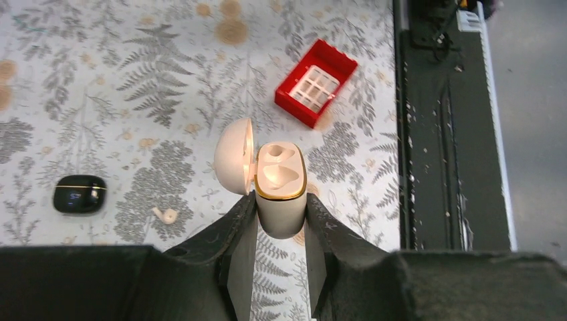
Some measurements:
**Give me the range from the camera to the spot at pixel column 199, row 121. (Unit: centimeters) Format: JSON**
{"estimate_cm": 37.1}

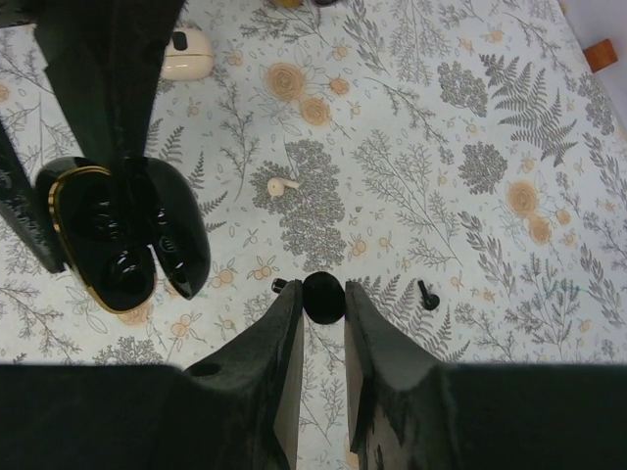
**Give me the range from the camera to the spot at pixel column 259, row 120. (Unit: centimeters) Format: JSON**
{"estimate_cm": 41.0}

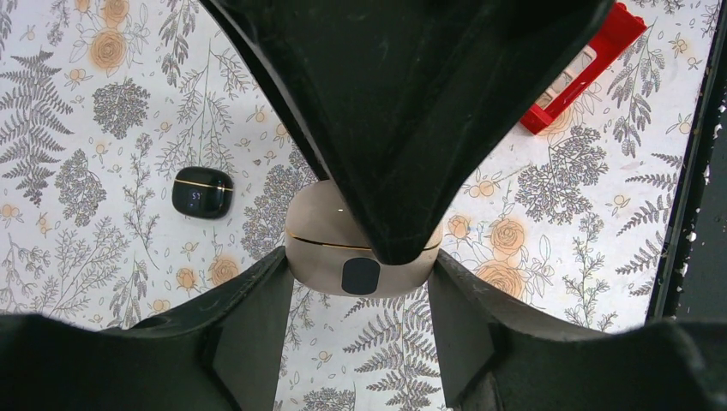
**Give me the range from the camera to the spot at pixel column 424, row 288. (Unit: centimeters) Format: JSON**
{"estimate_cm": 30.8}

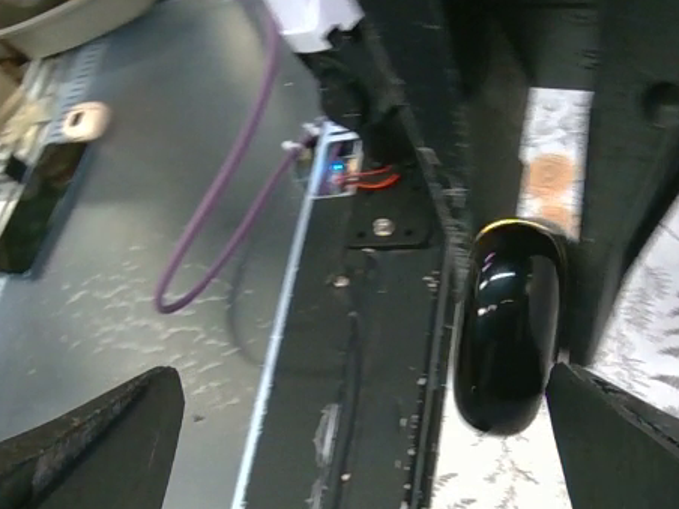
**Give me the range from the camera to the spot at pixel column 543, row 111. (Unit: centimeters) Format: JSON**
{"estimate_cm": 51.6}

